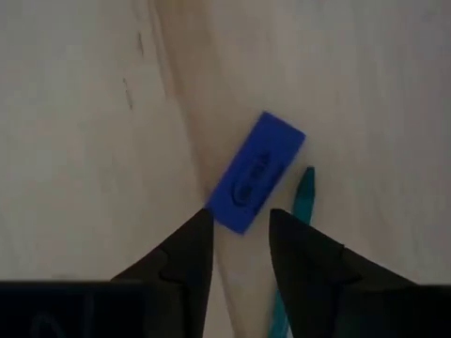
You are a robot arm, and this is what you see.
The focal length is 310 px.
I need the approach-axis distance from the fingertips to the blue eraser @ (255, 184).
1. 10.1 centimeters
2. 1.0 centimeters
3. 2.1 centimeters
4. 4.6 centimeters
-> 3. 2.1 centimeters
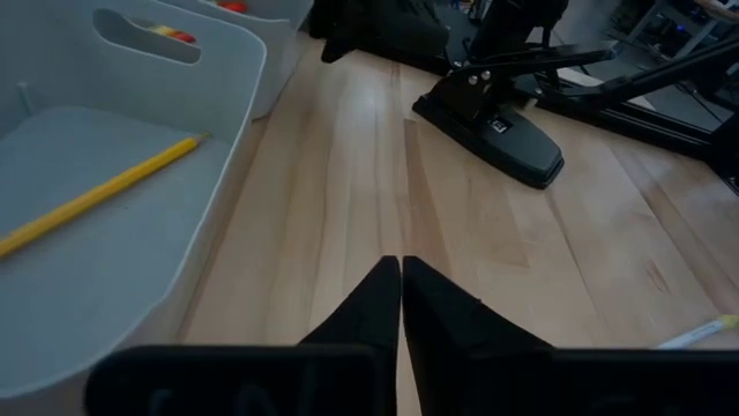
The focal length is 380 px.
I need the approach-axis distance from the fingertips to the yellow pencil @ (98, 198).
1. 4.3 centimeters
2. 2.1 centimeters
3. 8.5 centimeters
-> 3. 8.5 centimeters
